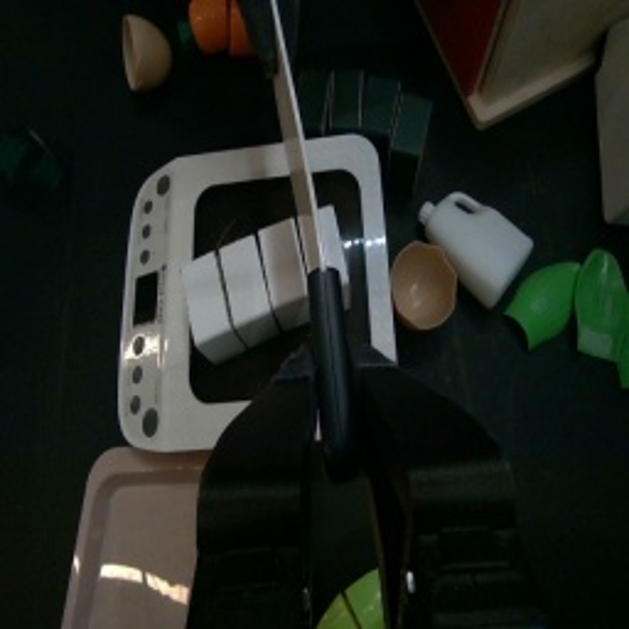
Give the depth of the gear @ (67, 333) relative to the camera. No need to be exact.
No gear in view, so I can't say.
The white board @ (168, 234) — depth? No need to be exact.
11 inches.
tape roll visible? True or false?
False.
